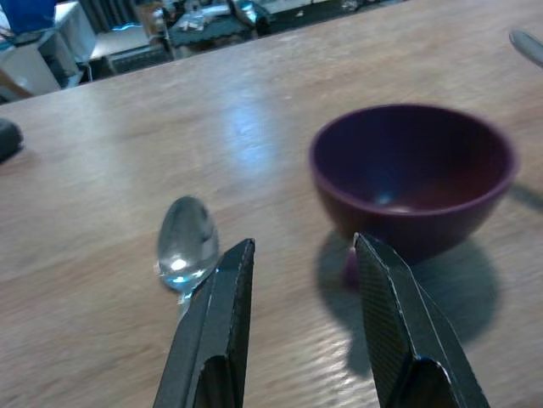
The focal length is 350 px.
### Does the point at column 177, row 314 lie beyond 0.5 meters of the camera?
No

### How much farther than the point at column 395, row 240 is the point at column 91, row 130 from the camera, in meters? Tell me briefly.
About 0.254 meters.

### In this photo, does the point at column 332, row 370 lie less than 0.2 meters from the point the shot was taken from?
Yes

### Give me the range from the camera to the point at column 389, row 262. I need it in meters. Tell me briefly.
Close to 0.087 meters.

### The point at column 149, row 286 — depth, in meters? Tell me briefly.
0.216 meters from the camera.

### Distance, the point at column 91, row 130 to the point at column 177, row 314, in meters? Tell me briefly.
About 0.308 meters apart.

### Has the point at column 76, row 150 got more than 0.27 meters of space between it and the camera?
Yes

